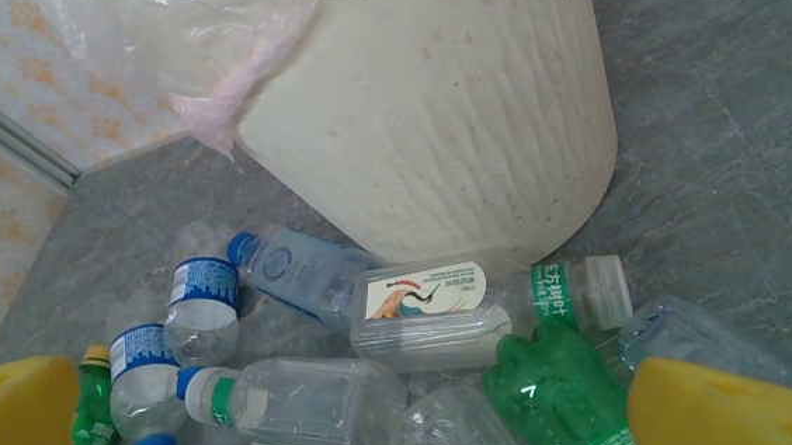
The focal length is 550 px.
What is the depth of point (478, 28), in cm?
23.5
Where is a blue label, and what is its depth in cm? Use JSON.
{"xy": [141, 347], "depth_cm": 45.2}
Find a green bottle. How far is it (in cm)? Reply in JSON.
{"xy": [552, 392], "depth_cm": 26.8}
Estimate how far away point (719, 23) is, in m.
0.409
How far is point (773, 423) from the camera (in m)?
0.069
